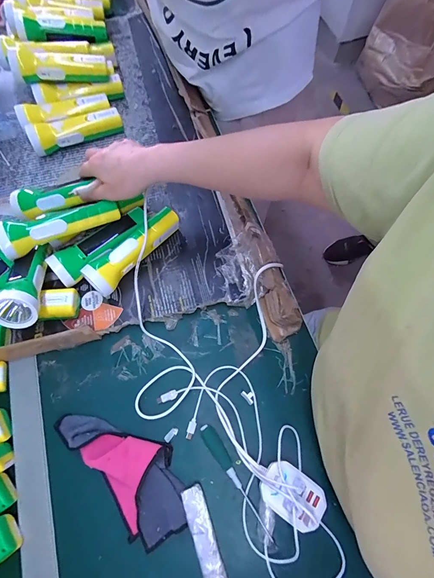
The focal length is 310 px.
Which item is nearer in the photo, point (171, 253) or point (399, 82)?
point (171, 253)

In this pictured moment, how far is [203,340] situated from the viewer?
452 mm

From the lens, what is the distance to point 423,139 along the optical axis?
0.783ft

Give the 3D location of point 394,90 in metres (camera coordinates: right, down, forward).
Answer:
(0.867, -0.971, 1.575)

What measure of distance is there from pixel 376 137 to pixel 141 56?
63.3 centimetres

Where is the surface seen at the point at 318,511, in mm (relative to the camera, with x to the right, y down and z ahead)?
(114, 253, 341)

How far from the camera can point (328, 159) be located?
0.313m

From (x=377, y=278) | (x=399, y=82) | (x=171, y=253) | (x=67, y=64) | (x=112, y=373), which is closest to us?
(x=377, y=278)

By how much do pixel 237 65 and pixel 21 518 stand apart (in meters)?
0.735

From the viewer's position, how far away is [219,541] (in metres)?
0.349

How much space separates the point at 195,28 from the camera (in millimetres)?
518

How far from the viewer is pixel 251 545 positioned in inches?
13.78

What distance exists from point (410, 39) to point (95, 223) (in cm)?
183.3

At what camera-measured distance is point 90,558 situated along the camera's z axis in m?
0.346

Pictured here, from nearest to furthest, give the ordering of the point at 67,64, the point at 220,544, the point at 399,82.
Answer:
the point at 220,544, the point at 67,64, the point at 399,82

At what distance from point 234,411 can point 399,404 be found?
0.729ft

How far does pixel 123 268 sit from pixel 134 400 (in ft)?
0.618

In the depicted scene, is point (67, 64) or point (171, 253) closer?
point (171, 253)

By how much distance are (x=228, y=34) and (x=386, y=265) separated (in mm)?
472

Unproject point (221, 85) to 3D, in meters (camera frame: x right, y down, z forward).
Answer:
(0.007, -0.368, 0.574)

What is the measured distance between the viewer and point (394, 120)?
0.906ft

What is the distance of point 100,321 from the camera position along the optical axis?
449mm

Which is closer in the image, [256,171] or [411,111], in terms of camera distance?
[411,111]
